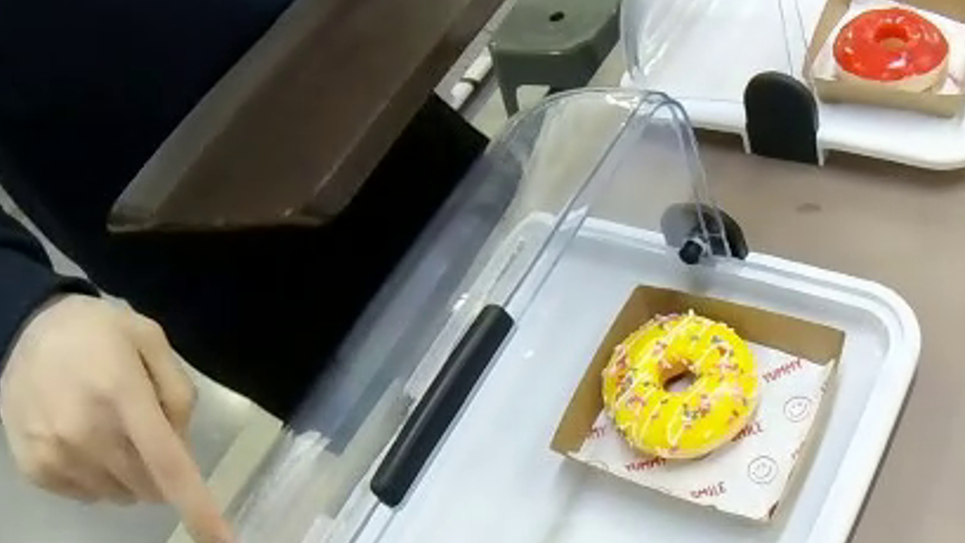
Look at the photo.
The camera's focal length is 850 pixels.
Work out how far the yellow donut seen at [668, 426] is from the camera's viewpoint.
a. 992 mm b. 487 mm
b.
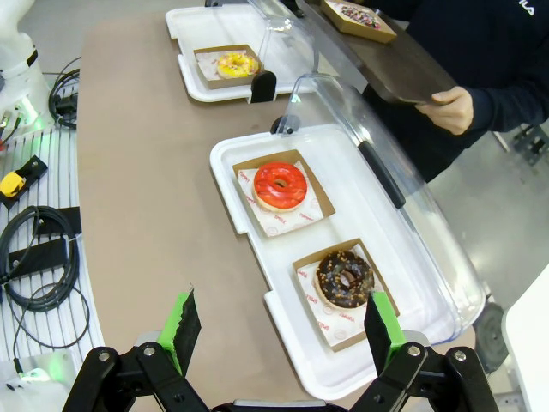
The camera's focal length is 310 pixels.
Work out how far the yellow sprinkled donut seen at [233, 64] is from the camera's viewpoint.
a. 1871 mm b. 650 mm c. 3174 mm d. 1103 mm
b.
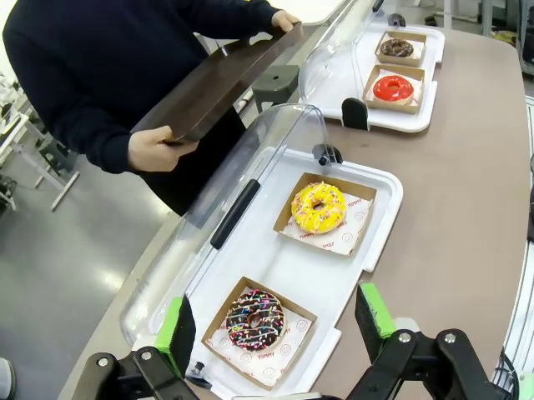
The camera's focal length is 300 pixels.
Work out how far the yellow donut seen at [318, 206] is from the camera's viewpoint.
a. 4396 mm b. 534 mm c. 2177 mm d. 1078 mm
b.
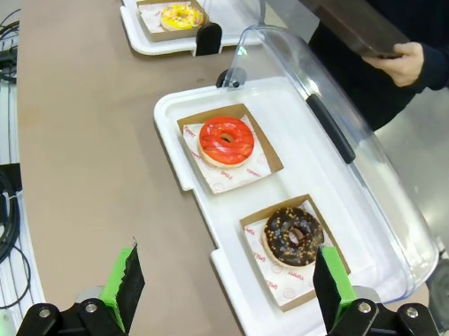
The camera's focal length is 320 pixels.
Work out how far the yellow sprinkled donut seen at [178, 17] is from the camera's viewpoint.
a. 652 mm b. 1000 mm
a.
